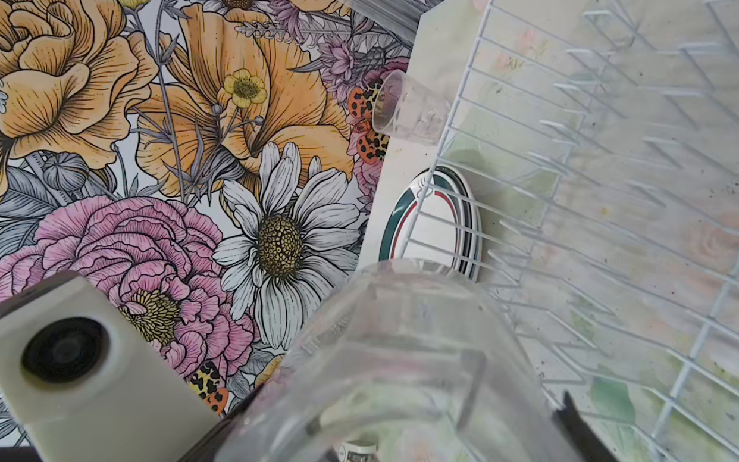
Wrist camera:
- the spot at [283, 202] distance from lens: 72.1 cm
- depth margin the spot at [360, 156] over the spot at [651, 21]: 46.0 cm
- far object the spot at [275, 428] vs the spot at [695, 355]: the spot at [695, 355]
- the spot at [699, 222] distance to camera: 25.1 cm
